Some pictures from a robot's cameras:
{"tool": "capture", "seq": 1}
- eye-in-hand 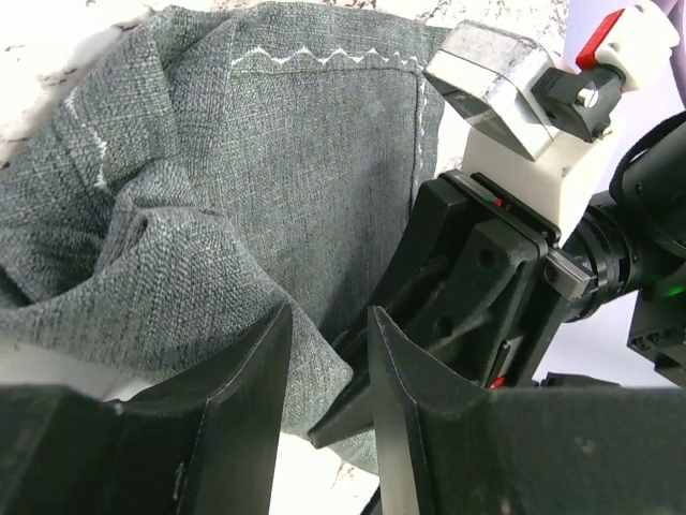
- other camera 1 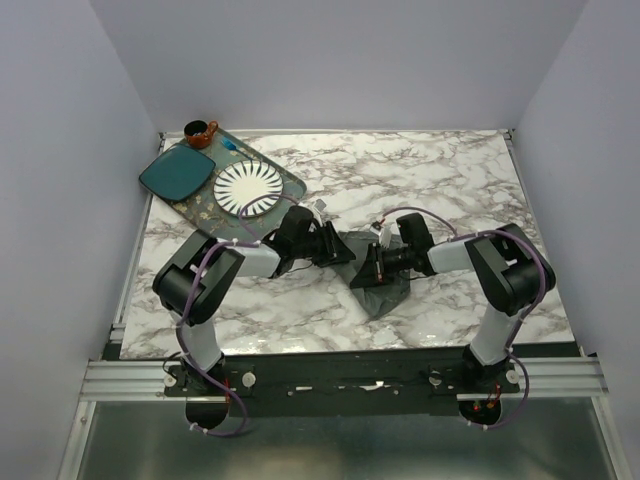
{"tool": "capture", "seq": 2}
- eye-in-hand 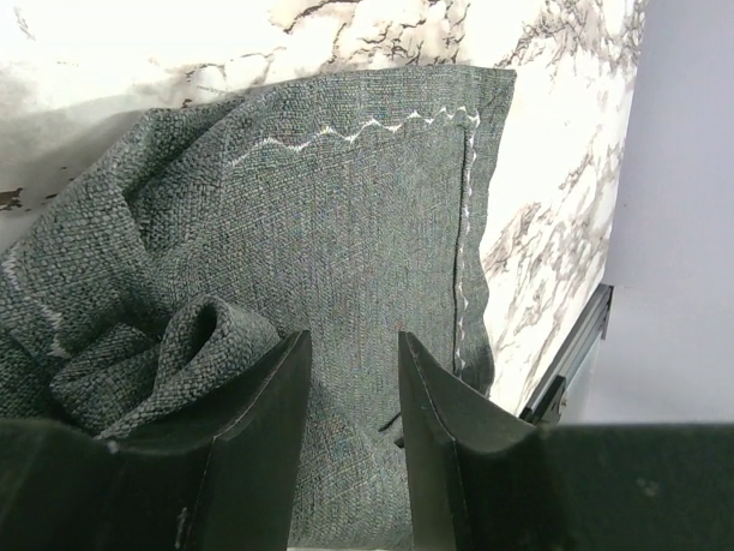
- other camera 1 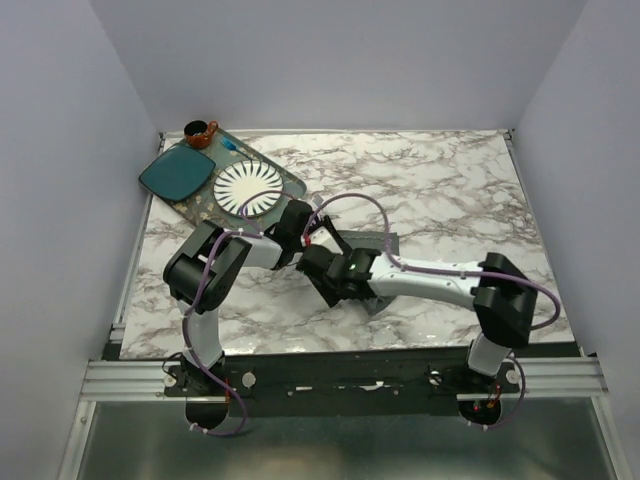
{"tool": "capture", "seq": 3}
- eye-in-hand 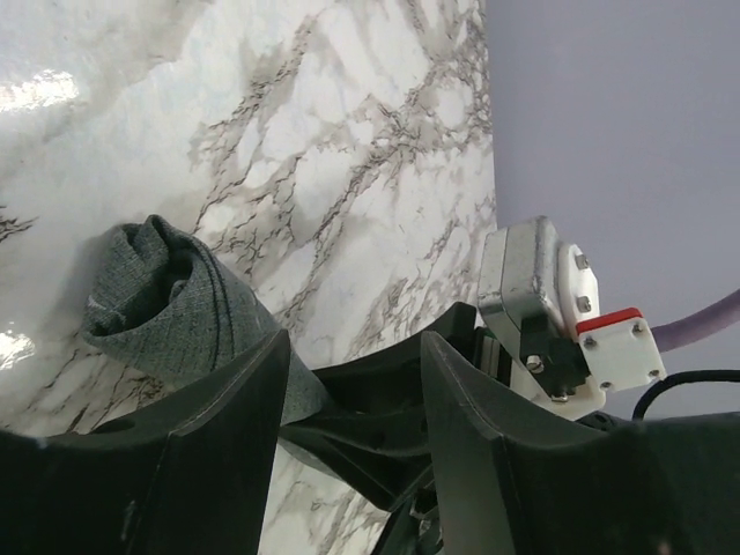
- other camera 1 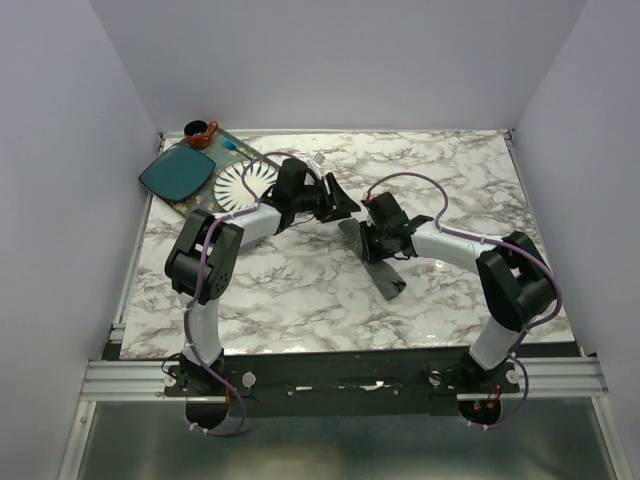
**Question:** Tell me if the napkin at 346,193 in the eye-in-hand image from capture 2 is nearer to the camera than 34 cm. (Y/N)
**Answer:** Y

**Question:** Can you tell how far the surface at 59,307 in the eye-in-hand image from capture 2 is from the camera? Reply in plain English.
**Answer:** 9.1 cm or so.

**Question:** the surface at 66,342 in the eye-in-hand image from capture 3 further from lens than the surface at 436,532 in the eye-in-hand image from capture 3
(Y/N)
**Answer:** N

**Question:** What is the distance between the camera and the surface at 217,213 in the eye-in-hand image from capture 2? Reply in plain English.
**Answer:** The depth is 11.9 cm.

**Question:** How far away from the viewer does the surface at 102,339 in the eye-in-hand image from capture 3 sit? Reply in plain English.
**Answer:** Estimated at 16.3 cm.

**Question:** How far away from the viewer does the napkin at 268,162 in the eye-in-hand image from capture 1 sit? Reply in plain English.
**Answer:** Estimated at 16.3 cm.

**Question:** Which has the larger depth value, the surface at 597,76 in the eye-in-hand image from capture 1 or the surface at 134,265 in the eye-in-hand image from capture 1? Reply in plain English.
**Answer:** It's the surface at 597,76 in the eye-in-hand image from capture 1.

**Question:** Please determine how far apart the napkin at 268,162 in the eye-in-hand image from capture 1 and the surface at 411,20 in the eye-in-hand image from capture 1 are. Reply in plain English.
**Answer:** 12.8 cm

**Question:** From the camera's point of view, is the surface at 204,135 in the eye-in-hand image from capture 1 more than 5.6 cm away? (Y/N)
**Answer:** Y

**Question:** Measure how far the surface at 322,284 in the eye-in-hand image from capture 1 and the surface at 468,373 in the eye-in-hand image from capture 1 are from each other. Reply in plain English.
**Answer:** Close to 8.0 cm.

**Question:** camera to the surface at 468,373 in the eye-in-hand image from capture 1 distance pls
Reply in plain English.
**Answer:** It's about 18.5 cm away.

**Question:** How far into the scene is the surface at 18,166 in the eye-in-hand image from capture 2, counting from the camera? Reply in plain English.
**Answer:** Estimated at 8.8 cm.

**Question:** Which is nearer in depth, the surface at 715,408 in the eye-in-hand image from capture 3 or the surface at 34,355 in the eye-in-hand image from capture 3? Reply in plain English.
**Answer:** Closer: the surface at 34,355 in the eye-in-hand image from capture 3

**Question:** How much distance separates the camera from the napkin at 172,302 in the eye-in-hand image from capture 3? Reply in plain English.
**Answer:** I'd say 17.2 cm.

